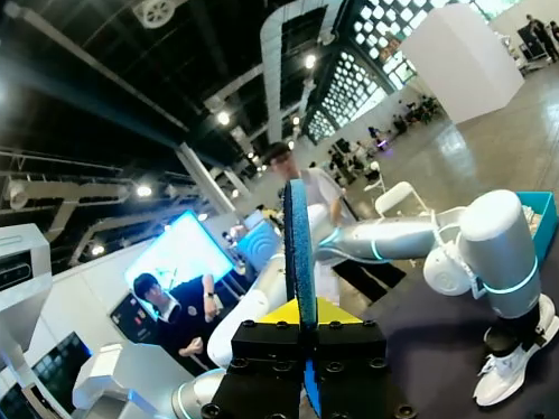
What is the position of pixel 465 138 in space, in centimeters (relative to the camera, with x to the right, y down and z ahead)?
(379.9, -152.4, 360.8)

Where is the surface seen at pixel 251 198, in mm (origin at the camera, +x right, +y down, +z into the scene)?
(-838, -316, 7008)

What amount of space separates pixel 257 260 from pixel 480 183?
333.0cm

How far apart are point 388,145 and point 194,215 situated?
6.782 metres

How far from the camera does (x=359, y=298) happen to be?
2.489m

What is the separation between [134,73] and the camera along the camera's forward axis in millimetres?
3115

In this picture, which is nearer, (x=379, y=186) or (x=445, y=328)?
(x=445, y=328)

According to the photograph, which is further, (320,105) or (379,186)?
(320,105)

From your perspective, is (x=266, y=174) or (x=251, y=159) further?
(x=251, y=159)

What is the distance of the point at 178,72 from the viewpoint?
382.6cm

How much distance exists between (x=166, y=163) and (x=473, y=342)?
263.52 inches

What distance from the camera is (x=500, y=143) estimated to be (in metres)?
2.378

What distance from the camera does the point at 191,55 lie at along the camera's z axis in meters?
3.631

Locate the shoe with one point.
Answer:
[508, 368]

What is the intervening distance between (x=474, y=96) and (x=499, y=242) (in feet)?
20.127

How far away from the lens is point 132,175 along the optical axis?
494.6 cm

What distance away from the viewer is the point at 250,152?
7452 mm

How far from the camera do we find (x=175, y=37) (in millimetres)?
3025
